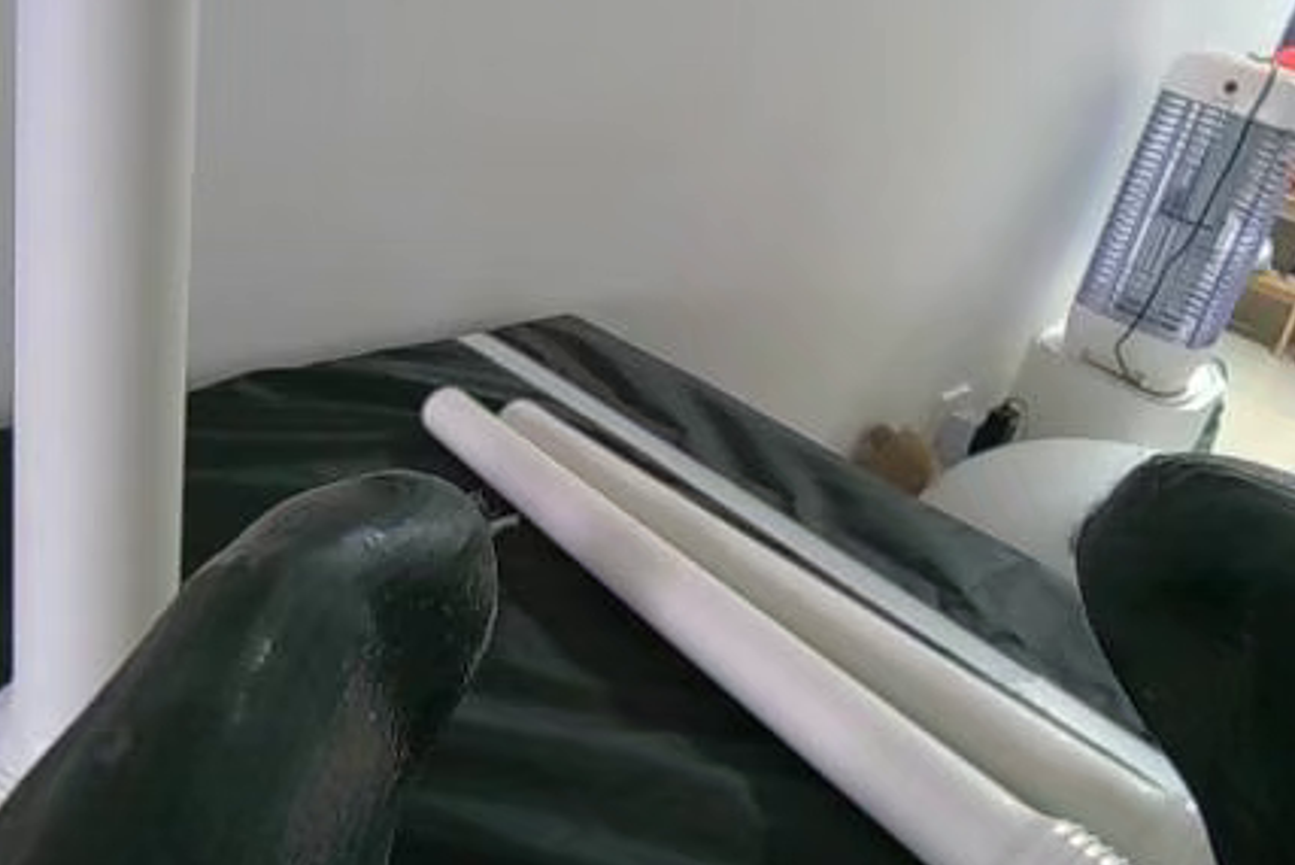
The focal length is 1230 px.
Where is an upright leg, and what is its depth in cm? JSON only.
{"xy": [104, 192], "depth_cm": 25.8}
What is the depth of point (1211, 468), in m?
0.089
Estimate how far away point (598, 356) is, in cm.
73.8
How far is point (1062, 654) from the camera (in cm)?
53.9
